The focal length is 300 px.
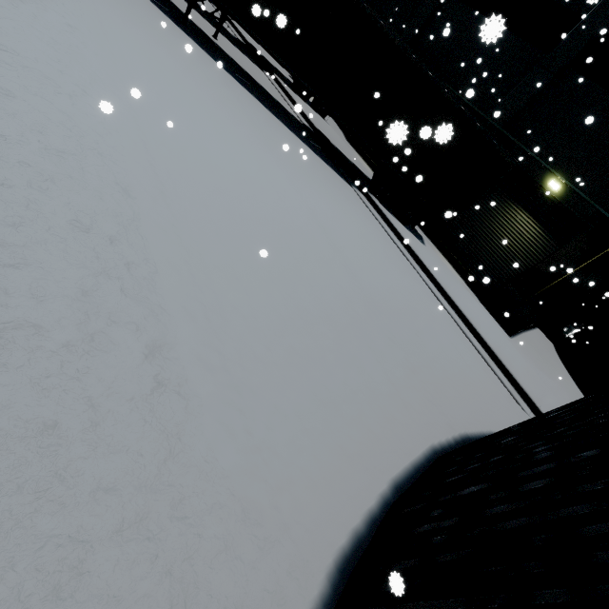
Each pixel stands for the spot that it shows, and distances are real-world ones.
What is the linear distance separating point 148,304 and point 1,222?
1.26 m

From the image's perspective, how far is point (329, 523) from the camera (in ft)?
8.98

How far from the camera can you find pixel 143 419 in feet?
7.42

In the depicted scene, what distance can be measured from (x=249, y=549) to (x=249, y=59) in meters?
19.6

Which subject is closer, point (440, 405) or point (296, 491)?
point (296, 491)

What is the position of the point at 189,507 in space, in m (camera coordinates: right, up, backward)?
(-0.78, -1.38, -2.07)

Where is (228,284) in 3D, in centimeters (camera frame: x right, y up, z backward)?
(-97, 25, -390)

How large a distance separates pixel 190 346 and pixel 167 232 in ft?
5.37

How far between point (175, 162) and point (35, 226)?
2833 mm

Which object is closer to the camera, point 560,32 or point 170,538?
point 170,538

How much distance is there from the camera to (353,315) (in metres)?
5.47

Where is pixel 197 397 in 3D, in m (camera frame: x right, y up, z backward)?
(-0.95, -0.83, -2.71)

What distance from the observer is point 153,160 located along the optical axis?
4574mm

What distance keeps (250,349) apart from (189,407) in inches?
39.7

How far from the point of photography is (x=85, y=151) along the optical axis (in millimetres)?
3648

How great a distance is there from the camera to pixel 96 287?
8.75 feet

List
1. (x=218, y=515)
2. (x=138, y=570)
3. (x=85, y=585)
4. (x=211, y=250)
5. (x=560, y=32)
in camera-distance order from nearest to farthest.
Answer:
(x=85, y=585)
(x=138, y=570)
(x=218, y=515)
(x=211, y=250)
(x=560, y=32)

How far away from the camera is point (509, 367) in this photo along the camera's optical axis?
28.3ft

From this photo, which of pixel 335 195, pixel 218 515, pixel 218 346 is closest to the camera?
pixel 218 515

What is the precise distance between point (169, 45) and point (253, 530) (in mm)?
11637

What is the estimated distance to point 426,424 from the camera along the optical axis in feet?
15.5

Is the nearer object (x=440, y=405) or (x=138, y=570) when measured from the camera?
(x=138, y=570)

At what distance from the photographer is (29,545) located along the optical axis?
61.0 inches
